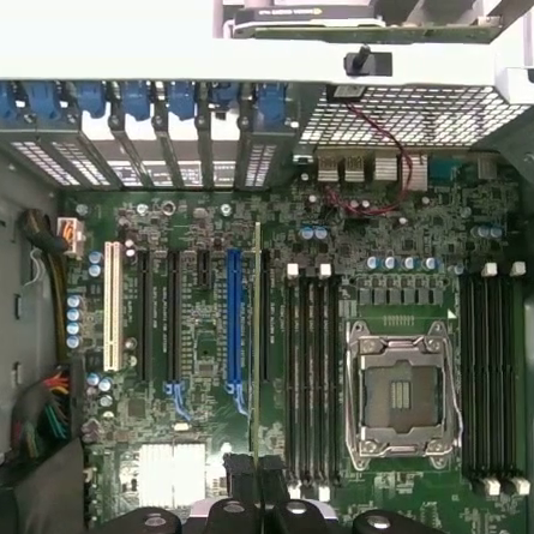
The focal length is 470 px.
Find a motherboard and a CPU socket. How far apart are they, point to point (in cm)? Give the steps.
Motherboard: pixel (289, 323), depth ≈ 32.8 cm
CPU socket: pixel (402, 408), depth ≈ 32.7 cm
Difference in the image plane ≈ 9.8 cm
Depth difference = 32.8 - 32.7 = 0.1 cm
Straight-line distance = sqrt(difference in the image plane^2 + depth difference^2) = sqrt(9.8^2 + 0.1^2) = 9.8 cm
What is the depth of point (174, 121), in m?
0.22
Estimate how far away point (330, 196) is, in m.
0.33
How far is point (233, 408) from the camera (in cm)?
32.7
